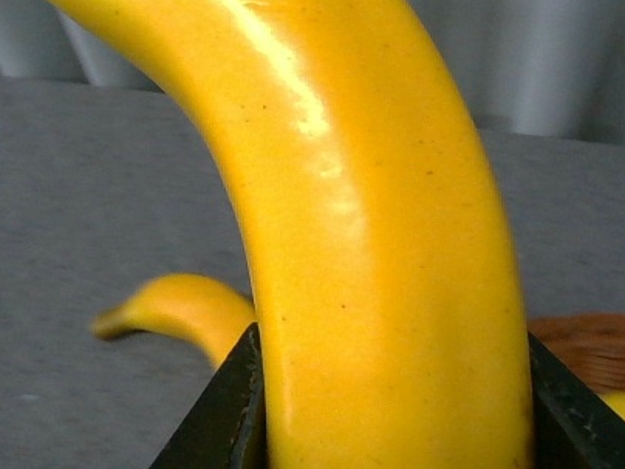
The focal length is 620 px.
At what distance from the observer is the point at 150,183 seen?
0.46m

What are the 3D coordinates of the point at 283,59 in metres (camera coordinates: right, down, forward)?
(-0.004, -0.021, 0.074)

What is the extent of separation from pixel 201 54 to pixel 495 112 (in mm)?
427

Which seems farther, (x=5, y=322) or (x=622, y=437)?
(x=5, y=322)

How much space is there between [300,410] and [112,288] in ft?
1.15

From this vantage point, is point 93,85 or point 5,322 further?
point 93,85

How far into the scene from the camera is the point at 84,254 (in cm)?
41.9

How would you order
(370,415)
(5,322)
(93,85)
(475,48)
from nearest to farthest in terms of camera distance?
1. (370,415)
2. (5,322)
3. (475,48)
4. (93,85)

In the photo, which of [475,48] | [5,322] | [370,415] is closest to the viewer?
[370,415]

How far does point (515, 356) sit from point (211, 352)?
0.27 meters

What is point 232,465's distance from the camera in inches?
2.69

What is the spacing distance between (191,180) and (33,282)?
0.13m

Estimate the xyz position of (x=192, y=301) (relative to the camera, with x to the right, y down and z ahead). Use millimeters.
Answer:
(-66, 36, 342)

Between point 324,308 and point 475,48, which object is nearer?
point 324,308

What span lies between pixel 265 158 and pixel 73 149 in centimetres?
45.8

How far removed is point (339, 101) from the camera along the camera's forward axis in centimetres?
7.3

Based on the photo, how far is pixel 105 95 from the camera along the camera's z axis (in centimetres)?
53.0

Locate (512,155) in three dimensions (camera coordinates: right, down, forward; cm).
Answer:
(14.1, -5.6, 43.2)

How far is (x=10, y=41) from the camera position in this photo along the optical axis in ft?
1.78

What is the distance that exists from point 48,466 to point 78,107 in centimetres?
30.9

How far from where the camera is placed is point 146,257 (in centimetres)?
41.1

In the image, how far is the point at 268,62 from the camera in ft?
0.24

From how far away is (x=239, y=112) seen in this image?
0.08m
